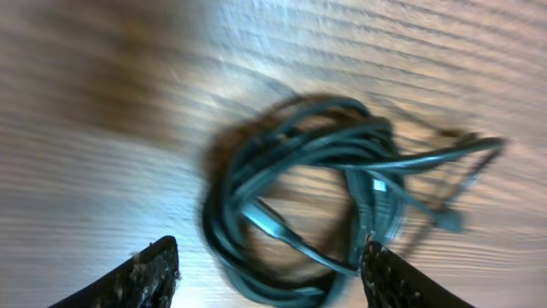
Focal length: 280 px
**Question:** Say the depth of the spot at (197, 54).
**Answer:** ~10.9 cm

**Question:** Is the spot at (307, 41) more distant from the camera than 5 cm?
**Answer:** yes

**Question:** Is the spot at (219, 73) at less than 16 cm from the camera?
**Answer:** yes

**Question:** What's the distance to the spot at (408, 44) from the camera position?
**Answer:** ~13.2 cm

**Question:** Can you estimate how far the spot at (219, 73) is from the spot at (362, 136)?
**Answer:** ~7.2 cm

